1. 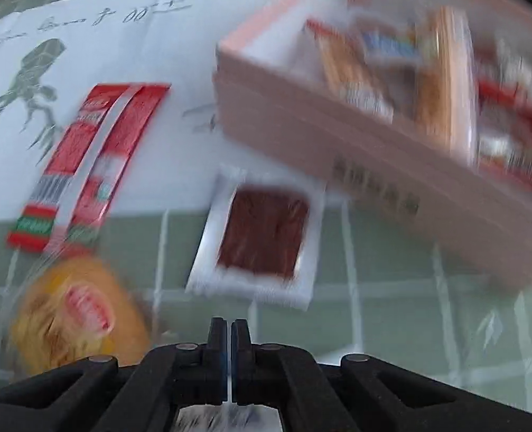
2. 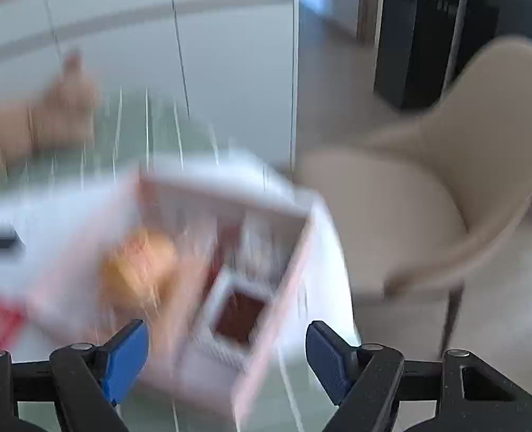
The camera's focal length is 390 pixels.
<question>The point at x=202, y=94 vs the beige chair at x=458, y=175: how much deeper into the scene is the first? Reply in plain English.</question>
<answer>Just about 19.7 in.</answer>
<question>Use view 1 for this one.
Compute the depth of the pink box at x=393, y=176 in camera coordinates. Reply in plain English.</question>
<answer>It's roughly 7.3 in from the lens.</answer>
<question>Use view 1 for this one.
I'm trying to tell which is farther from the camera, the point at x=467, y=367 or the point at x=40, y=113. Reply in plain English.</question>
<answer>The point at x=40, y=113 is the more distant one.</answer>
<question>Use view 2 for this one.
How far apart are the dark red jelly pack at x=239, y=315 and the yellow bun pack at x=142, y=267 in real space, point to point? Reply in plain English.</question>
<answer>The distance is about 3.7 in.</answer>
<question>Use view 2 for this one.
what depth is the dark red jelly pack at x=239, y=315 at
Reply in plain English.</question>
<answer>It's about 13.3 in away.</answer>
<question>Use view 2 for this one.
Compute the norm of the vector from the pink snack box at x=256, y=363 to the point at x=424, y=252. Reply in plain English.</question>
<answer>Straight line: 27.4 in.</answer>
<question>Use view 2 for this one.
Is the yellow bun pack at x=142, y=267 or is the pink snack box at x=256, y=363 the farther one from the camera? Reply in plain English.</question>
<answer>The yellow bun pack is deeper.</answer>
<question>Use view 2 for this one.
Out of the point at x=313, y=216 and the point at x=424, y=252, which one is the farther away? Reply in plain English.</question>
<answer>The point at x=424, y=252, by depth.</answer>
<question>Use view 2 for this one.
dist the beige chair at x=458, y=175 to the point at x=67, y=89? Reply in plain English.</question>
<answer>34.7 in or so.</answer>
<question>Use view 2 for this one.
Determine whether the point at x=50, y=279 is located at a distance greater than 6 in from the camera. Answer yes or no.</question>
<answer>Yes</answer>
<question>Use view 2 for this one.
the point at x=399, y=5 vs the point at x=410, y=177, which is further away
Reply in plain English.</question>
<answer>It would be the point at x=399, y=5.</answer>
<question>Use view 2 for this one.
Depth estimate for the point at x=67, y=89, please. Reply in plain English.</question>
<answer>19.9 in.</answer>
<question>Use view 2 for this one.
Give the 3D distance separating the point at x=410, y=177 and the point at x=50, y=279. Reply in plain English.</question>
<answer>Roughly 37.4 in in a straight line.</answer>
